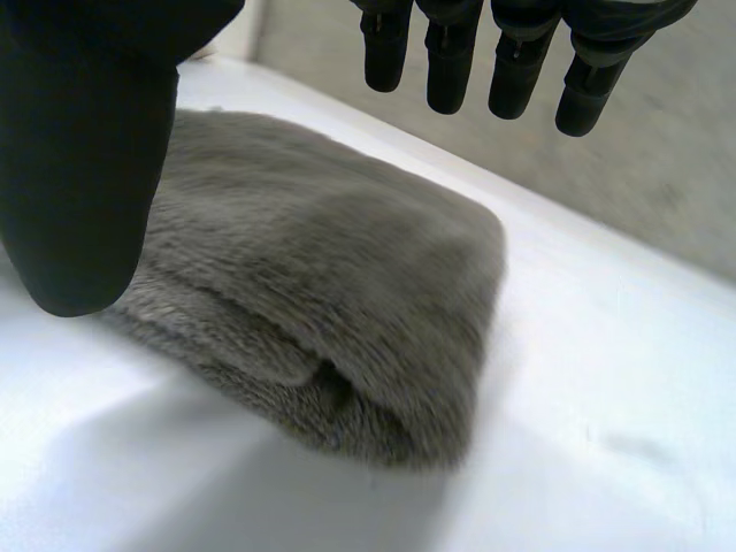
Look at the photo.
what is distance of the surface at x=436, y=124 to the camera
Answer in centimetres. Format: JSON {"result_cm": 71.2}
